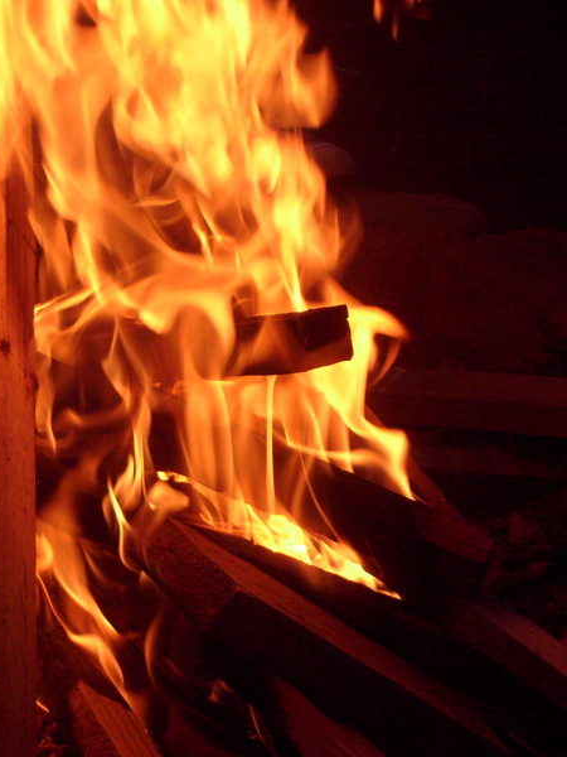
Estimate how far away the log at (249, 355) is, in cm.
255.0
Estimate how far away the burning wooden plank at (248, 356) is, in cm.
255.0
